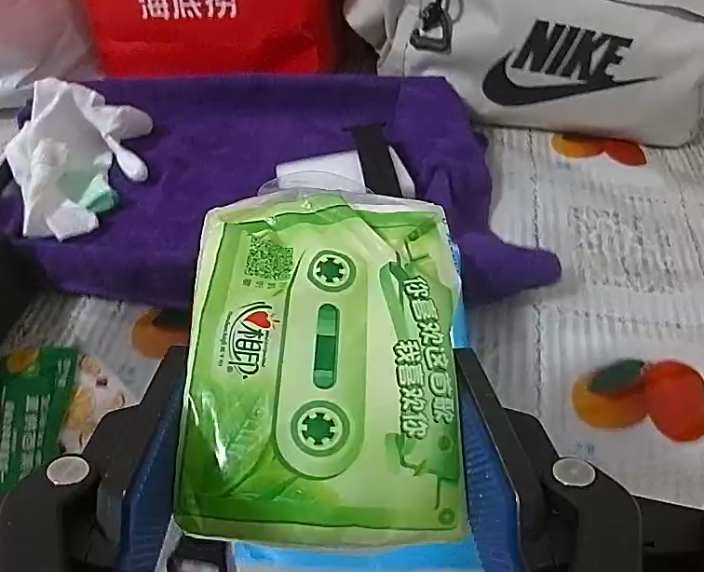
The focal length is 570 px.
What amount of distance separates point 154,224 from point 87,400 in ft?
0.447

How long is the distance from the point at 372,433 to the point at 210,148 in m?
0.376

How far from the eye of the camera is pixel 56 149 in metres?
0.374

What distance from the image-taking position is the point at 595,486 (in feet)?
0.247

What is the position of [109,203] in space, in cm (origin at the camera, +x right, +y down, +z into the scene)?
(-17.1, -5.5, 37.5)

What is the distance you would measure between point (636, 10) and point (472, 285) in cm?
26.6

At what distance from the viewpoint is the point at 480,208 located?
0.365 meters

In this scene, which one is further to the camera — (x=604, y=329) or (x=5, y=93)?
(x=5, y=93)

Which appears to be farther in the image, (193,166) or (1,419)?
(193,166)

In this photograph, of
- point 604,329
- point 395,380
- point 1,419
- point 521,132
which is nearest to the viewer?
point 395,380

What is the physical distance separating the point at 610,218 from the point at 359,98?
214mm

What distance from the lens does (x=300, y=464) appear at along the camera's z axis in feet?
0.312

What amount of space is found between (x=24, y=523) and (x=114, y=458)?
0.062 feet

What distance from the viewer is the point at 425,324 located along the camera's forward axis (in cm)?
11.2

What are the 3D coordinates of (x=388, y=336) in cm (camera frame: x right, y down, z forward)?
(0.7, 1.0, 10.9)

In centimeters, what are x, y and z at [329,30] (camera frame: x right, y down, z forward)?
(-1.8, -22.0, 46.0)

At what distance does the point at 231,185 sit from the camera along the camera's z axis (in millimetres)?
398

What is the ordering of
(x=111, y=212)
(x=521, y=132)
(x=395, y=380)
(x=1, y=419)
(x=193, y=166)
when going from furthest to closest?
(x=521, y=132) > (x=193, y=166) > (x=111, y=212) > (x=1, y=419) > (x=395, y=380)

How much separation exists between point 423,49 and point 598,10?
14.3 centimetres

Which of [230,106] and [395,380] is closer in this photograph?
[395,380]

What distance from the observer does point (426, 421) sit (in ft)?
0.331

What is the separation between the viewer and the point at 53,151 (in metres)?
0.372

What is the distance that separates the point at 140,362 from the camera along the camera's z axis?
306 millimetres
